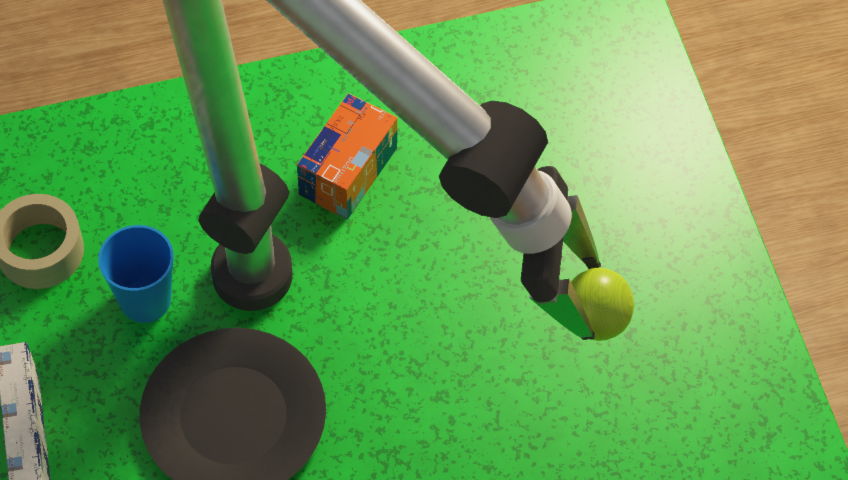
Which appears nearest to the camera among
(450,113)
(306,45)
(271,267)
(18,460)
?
(450,113)

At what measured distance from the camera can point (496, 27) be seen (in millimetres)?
2559

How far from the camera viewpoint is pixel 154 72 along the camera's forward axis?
335.4cm

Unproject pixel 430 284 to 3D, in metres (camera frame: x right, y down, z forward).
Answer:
(0.008, 0.053, 2.371)

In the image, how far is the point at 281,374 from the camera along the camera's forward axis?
2.300 m

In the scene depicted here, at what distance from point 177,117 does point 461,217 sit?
1.258 ft

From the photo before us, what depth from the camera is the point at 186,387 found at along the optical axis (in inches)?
90.27

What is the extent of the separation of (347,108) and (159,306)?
336mm

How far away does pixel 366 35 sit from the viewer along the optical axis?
1.758 meters

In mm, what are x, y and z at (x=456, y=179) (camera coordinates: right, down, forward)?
(30, -55, 1792)

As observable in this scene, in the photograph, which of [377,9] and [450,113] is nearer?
[450,113]

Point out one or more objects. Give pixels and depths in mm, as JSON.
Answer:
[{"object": "plate", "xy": [233, 408], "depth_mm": 2283}]

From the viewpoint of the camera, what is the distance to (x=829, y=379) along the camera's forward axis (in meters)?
3.092

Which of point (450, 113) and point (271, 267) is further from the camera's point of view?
point (271, 267)

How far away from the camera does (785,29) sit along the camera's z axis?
11.222 ft

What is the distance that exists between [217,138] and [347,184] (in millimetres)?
319

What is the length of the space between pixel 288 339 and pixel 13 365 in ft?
1.064

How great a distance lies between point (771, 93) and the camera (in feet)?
11.005
